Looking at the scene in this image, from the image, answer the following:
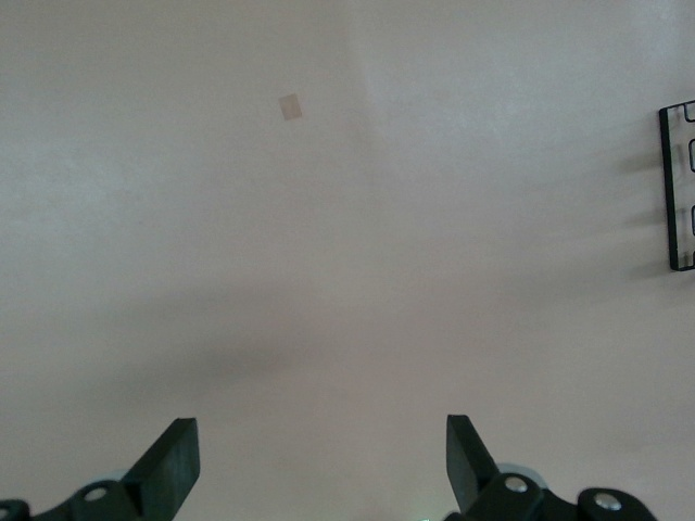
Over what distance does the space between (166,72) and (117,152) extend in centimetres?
12.2

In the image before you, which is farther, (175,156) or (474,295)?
(474,295)

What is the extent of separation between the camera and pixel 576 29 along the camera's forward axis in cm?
53.8

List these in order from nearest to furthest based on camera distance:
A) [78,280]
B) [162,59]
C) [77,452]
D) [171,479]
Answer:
[171,479], [162,59], [78,280], [77,452]

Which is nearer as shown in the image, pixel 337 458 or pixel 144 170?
pixel 144 170

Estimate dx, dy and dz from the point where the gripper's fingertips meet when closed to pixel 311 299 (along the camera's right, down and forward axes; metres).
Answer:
(-0.045, -0.015, 0.426)

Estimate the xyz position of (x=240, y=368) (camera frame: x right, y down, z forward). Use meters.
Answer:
(-0.159, 0.149, 0.605)

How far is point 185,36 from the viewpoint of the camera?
1.726ft

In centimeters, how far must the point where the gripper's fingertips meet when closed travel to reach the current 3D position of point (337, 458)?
52.2

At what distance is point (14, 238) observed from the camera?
1.850ft

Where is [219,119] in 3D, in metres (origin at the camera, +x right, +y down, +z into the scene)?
(-0.170, -0.189, 0.545)

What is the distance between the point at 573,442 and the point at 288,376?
448 millimetres

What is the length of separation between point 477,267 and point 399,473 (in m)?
0.34

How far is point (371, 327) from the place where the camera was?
0.60 m

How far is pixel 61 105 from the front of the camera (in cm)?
53.7

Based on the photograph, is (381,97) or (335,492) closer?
(381,97)

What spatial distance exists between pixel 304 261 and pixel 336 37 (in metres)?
0.29

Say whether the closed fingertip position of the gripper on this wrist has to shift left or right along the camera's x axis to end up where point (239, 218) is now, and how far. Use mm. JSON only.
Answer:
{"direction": "left", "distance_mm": 140}

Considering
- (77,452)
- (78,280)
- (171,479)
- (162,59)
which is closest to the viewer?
(171,479)

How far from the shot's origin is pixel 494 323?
0.60 metres

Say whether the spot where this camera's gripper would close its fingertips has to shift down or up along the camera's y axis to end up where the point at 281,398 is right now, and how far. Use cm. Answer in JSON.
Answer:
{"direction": "down", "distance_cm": 13.3}

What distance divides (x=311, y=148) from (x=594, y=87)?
15.07 inches

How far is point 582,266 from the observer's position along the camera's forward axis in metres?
0.59

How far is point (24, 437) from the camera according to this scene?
0.61m

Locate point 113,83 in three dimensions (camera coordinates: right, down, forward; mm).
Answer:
(-304, -233, 534)

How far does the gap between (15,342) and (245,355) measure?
1.063 feet

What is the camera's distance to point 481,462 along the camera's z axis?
0.12m
